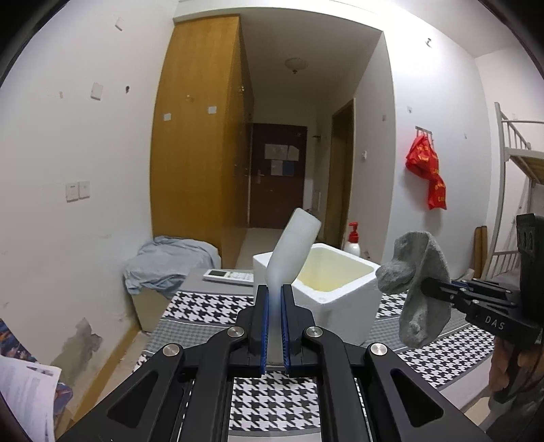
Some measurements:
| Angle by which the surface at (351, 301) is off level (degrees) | 87° |
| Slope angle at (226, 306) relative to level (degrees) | 0° |
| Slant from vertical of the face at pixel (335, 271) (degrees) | 5° |
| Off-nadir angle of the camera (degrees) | 78° |
